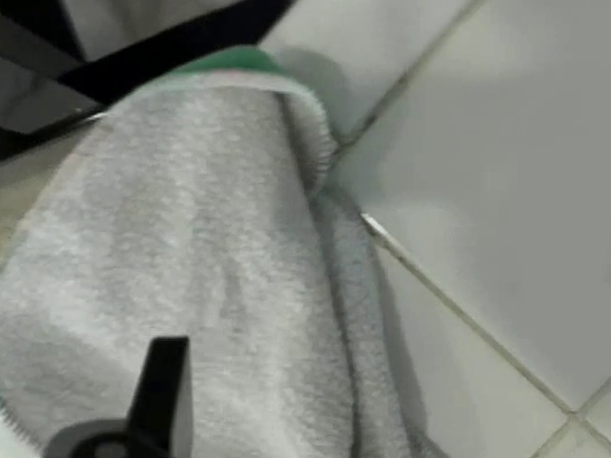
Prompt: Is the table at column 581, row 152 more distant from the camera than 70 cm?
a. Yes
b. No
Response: b

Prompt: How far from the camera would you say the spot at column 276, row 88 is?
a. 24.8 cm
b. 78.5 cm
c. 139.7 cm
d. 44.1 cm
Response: a

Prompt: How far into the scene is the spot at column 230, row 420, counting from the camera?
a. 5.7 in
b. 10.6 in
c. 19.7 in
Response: b

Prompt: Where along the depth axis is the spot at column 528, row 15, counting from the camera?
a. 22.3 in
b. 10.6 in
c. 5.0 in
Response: b

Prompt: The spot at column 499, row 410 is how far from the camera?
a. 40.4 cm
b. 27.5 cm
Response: b

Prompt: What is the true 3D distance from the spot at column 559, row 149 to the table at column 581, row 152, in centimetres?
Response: 0.7 cm

